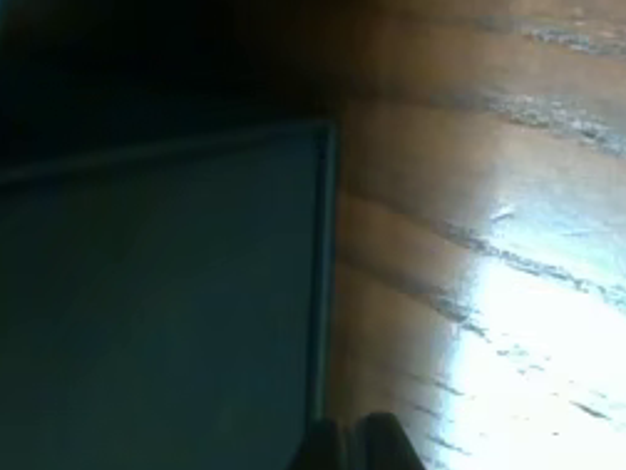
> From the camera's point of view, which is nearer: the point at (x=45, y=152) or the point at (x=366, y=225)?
the point at (x=45, y=152)
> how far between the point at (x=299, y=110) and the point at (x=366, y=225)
approx. 27 mm
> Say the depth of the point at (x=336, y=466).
approx. 79 mm
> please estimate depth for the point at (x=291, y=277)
approx. 160 mm
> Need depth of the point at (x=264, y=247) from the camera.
approx. 151 mm
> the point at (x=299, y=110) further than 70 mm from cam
yes
